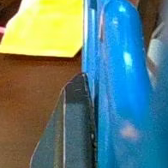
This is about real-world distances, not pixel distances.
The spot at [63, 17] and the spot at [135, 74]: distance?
35.1 centimetres
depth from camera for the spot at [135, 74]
6.1 centimetres
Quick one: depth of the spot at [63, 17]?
40.2 centimetres
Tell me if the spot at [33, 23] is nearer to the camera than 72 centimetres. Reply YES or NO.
YES
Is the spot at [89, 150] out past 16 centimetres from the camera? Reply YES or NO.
NO
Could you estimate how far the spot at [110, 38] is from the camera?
6.5 centimetres
